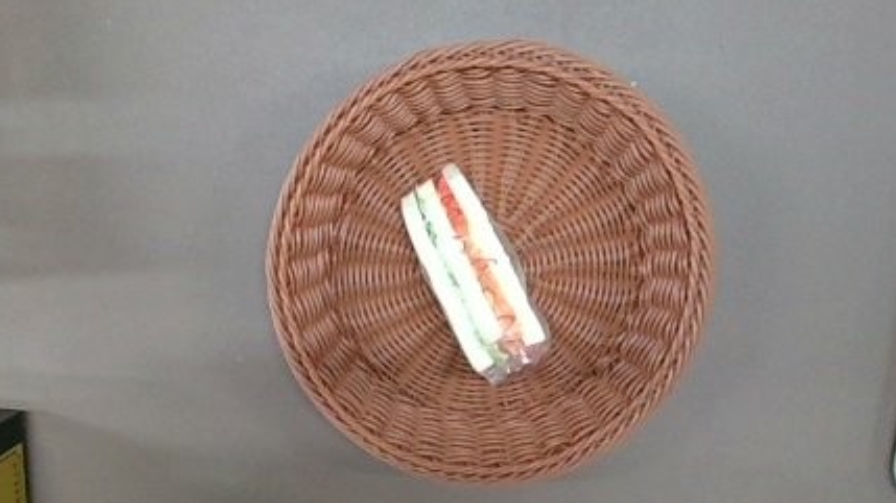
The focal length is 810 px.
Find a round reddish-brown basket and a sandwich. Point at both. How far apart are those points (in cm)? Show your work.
Round reddish-brown basket: pixel (585, 178), depth ≈ 55.5 cm
Sandwich: pixel (470, 270), depth ≈ 49.6 cm
Offset across the image ≈ 11.1 cm
Depth offset = 55.5 - 49.6 = 5.9 cm
Straight-line distance = √(offset across the image² + depth offset²) = √(11.1² + 5.9²) = 12.6 cm
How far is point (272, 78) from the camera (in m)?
0.568
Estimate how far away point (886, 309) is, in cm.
58.0
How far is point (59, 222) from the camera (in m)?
0.601
